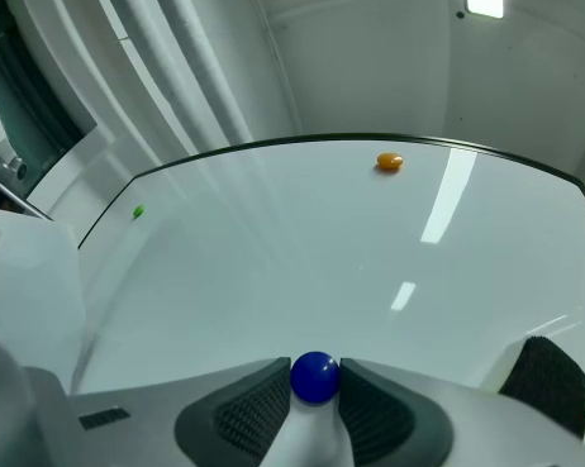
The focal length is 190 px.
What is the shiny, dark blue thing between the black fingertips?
It is a small, round blue ball.
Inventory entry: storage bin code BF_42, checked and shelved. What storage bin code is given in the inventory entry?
The storage bin code is BF_42.
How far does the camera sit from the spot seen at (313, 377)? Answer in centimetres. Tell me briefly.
Around 8.8 cm.
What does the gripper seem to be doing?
Holding a small ball
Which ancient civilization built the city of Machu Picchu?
The Inca
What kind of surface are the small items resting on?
They are on a smooth, glossy white surface with a dark edge.
